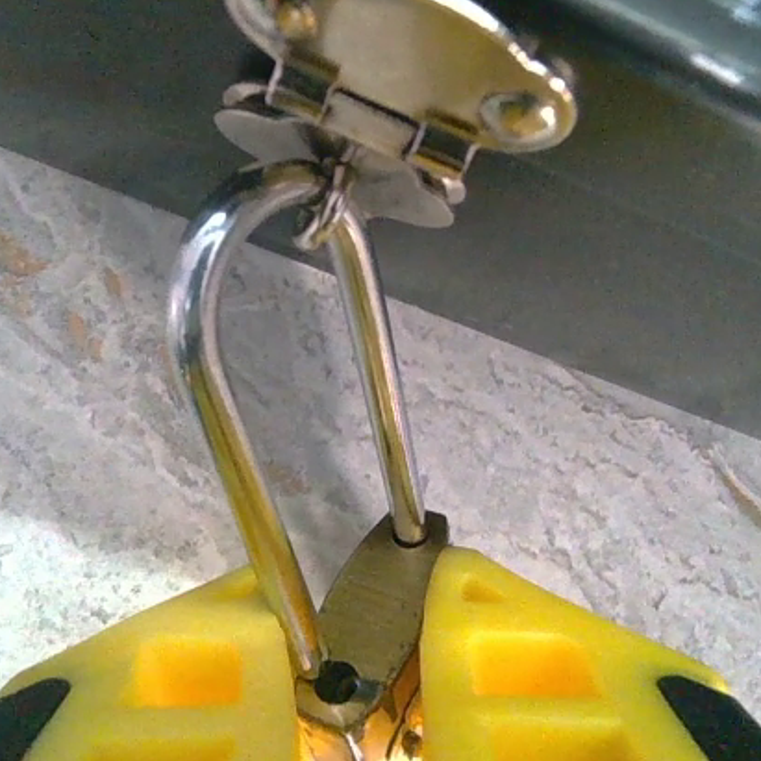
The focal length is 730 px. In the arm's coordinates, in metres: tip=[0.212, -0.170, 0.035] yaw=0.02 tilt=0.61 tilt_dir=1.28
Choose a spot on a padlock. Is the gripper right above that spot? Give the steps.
Padlock: at (382, 587)
Spot straight below the gripper: (354, 605)
Offset right in the image ≈ 0.003 m
Offset up in the image ≈ 0.003 m
Image right, in the arm's axes = (cos(yaw), sin(yaw)) = (cos(0.02), sin(0.02)) = (1.000, 0.020)
Image up, in the arm's axes = (-sin(yaw), cos(yaw)) = (-0.020, 1.000)
Move = offset right × image right + offset up × image up = 0.003 × (1.000, 0.020) + 0.003 × (-0.020, 1.000) = (0.003, 0.003) m
Goal = tip + move = (0.212, -0.170) + (0.003, 0.003) = (0.215, -0.167) m
Length of the move = √(0.003² + 0.003²) = 0.004 m
Lined up (within 0.02 m)? 0.004 < 0.02, so yes
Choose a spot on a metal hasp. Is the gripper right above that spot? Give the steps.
Metal hasp: at (393, 62)
Spot straight below the gripper: (354, 605)
Offset right in the image ≈ -0.007 m (as if seen from straight overhead; perspective puts the point's pixel right of the landing spot)
Offset up in the image ≈ 0.049 m
Image right, in the arm's axes = (cos(yaw), sin(yaw)) = (cos(0.02), sin(0.02)) = (1.000, 0.020)
Image up, in the arm's axes = (-sin(yaw), cos(yaw)) = (-0.020, 1.000)
Move = offset right × image right + offset up × image up = -0.007 × (1.000, 0.020) + 0.049 × (-0.020, 1.000) = (-0.008, 0.049) m
Goal = tip + move = (0.212, -0.170) + (-0.008, 0.049) = (0.204, -0.121) m
Length of the move = √((-0.008)² + 0.049²) = 0.050 m
Lined up (within 0.02 m)? 0.050 ≥ 0.02, so no
